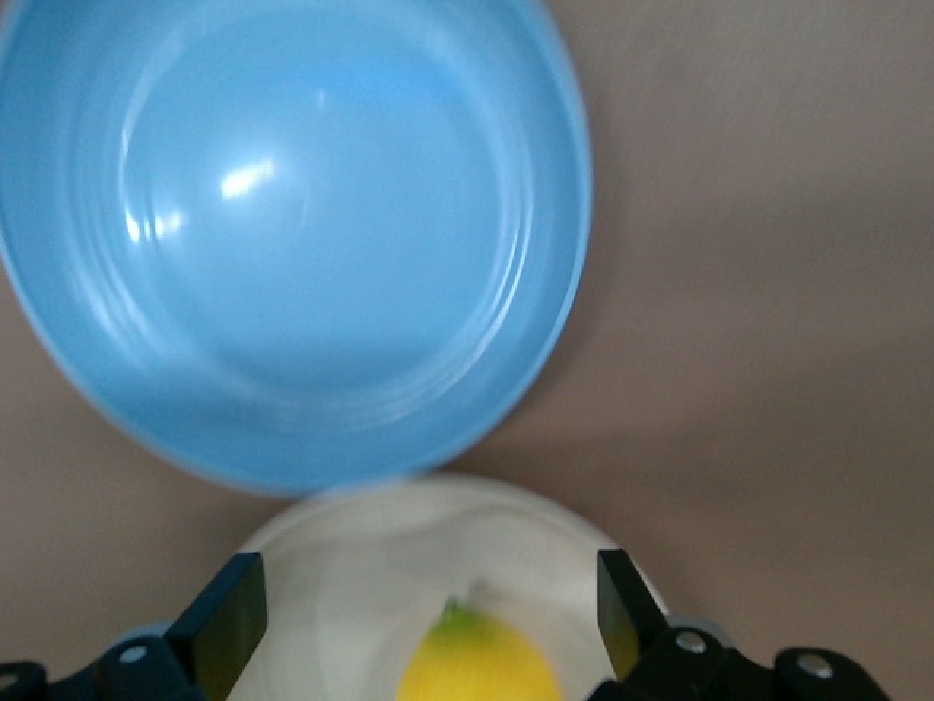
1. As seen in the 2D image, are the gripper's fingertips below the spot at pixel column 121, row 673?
No.
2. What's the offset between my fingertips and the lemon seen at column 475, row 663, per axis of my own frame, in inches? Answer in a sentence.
The lemon seen at column 475, row 663 is 0.5 in to the right, 2.4 in down and 1.6 in forward.
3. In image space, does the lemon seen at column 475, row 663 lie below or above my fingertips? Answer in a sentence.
In the photo, the lemon seen at column 475, row 663 is below the fingertips.
